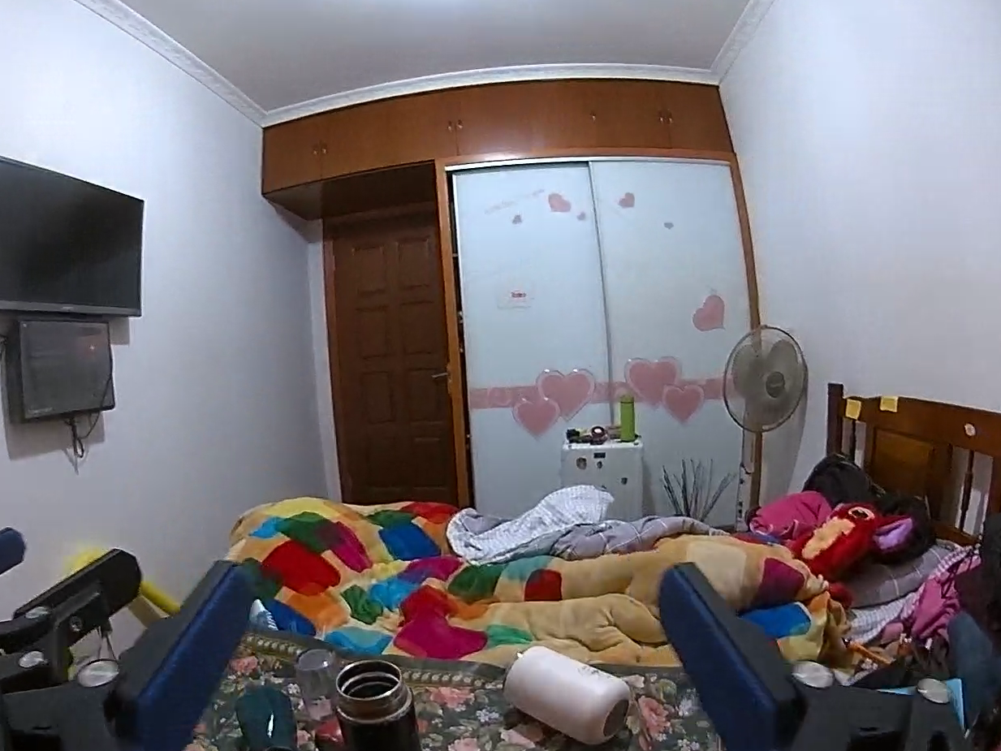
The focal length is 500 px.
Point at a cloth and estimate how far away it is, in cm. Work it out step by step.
Pixel: (481, 539)
Opposite edges: (447, 543), (607, 509)
Span in the image = √((607 − 447)² + (543 − 509)²) = 164 px
Real span ≈ 45.6 cm
Depth = focal length × real span ÷ span in the image = 500 × 45.6 ÷ 164 = 139.0 cm
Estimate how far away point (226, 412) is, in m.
2.229
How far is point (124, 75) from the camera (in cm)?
127.4
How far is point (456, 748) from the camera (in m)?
0.501
